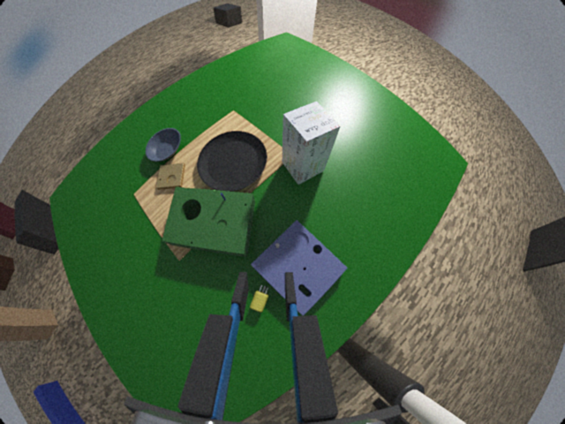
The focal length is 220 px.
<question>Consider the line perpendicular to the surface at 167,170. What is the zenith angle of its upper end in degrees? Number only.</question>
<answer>1</answer>
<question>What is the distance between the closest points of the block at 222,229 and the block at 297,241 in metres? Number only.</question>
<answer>0.020</answer>
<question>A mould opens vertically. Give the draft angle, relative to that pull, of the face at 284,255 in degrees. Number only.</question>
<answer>90</answer>
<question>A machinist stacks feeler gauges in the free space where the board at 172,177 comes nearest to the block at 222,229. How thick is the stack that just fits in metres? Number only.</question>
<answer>0.022</answer>
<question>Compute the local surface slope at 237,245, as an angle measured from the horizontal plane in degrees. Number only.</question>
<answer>0</answer>
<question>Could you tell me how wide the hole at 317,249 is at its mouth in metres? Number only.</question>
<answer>0.019</answer>
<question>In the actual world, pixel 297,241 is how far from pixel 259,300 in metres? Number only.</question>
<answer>0.142</answer>
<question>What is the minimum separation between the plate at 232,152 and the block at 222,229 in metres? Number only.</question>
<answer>0.012</answer>
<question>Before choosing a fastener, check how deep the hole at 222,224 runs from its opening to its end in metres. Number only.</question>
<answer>0.003</answer>
